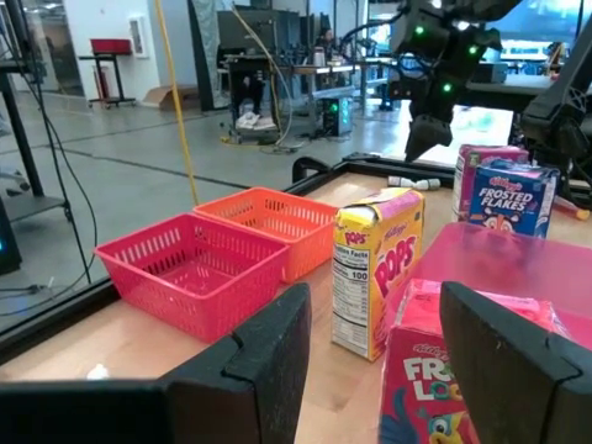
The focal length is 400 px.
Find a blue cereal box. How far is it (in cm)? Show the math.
Pixel: (512, 185)
Endpoints: (506, 231), (519, 163)
Apparent size = √((519 - 506)² + (231 - 163)²) = 69 px
Actual size ≈ 7.0 cm
Depth = focal length · actual size / apparent size = 400 · 7.0 / 69 = 40.6 cm
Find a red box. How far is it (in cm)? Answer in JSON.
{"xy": [104, 45], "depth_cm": 497.4}
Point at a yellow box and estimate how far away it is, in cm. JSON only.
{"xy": [378, 222], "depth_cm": 27.4}
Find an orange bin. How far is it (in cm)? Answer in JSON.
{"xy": [292, 220], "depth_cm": 50.6}
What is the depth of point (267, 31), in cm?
372.5
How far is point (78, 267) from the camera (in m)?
2.032
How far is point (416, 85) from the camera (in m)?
0.570
